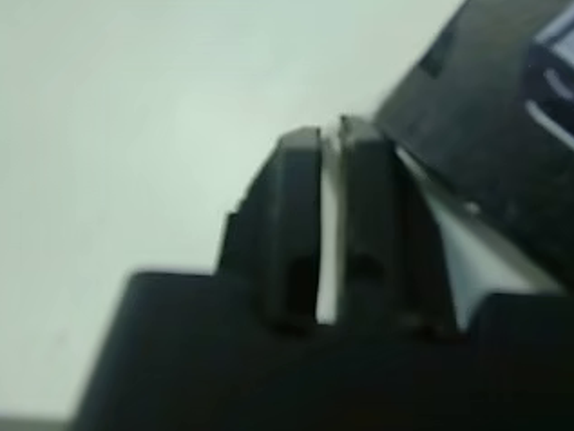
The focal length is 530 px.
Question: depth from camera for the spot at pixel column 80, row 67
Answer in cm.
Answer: 14.6 cm

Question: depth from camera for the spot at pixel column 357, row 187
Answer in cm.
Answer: 8.0 cm

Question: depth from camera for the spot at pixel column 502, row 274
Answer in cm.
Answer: 10.3 cm

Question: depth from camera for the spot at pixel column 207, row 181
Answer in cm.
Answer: 13.1 cm

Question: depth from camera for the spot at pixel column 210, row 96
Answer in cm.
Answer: 12.9 cm

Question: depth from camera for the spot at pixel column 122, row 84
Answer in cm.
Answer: 14.0 cm

